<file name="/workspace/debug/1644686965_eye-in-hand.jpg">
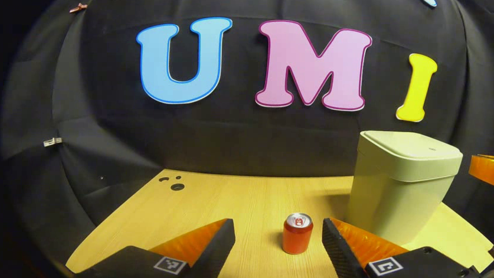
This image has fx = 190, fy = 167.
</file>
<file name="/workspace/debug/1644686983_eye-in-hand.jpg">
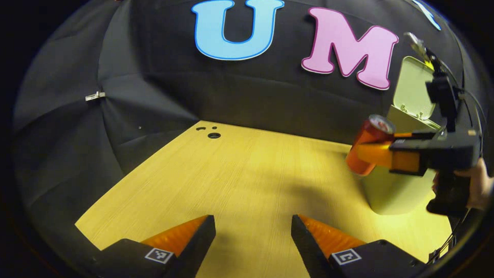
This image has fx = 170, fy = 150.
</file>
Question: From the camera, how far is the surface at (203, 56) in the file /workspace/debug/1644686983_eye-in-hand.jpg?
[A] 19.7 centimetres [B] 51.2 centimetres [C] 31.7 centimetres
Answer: B

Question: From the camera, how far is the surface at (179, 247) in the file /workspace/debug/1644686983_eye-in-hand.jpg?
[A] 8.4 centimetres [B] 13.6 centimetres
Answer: A

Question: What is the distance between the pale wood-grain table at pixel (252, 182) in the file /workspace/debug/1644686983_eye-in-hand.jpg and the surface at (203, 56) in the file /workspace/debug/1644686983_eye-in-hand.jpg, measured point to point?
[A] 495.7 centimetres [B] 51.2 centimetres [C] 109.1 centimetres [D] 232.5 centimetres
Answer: B

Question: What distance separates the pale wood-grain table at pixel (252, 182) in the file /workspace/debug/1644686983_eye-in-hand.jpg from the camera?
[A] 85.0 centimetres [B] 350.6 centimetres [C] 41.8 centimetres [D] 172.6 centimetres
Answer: C

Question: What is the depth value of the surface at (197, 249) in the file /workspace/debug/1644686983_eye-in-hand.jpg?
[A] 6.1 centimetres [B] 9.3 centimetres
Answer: B

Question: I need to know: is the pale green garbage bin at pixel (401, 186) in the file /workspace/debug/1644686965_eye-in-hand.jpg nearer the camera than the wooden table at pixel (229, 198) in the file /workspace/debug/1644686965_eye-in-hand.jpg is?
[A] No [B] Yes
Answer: B

